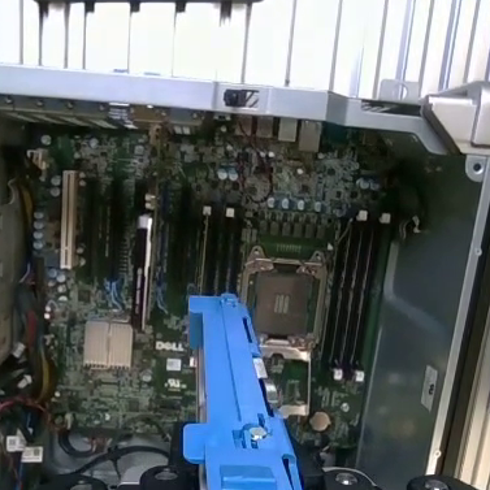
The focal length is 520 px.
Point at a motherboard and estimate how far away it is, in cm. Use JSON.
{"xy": [248, 208], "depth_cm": 46.4}
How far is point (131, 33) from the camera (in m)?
0.448
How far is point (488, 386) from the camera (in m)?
0.536
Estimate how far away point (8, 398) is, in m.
0.430
